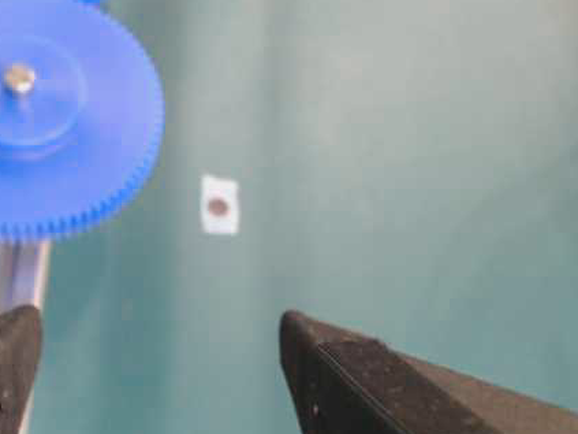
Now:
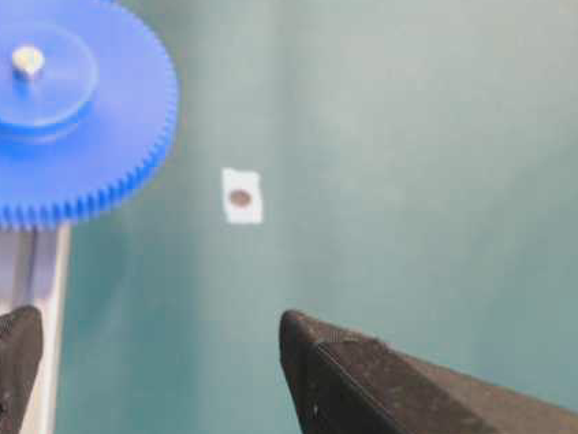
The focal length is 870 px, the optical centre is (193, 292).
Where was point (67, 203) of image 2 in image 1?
[51, 223]
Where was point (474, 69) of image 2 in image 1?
[453, 82]
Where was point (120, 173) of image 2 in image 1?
[103, 194]
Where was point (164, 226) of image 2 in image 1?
[144, 232]
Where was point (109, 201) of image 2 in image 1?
[91, 221]
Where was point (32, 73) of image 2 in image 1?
[23, 90]
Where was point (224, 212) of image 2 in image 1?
[202, 222]
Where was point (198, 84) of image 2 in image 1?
[184, 85]
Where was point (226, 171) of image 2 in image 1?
[205, 179]
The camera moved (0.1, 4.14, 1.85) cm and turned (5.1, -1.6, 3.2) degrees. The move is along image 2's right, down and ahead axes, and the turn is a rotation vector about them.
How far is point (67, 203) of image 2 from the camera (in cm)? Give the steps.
Match in image 1: (51, 223)
Lens distortion: small
With the camera's turn undone = (51, 223) rotated by (-5.1, 1.6, -3.2) degrees = (75, 308)
Disparity in y = 308 - 203 = 105 px
Pixels from centre = 308 - 292 = 16 px
Depth = (focal length × move down - pixels from centre × move ahead) / disparity = (870 × 4.14 - 16 × 1.85) / 105 = (3601.8 - 29.6) / 105 = 3572.2 / 105 = 34.0 cm
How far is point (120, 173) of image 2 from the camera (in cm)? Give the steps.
Match in image 1: (103, 194)
Lens distortion: small
With the camera's turn undone = (103, 194) rotated by (-5.1, 1.6, -3.2) degrees = (125, 276)
Disparity in y = 276 - 173 = 103 px
Pixels from centre = 276 - 292 = -16 px
Depth = (focal length × move down - pixels from centre × move ahead) / disparity = (870 × 4.14 - (-16) × 1.85) / 103 = (3601.8 - (-29.6)) / 103 = 3631.4 / 103 = 35.3 cm
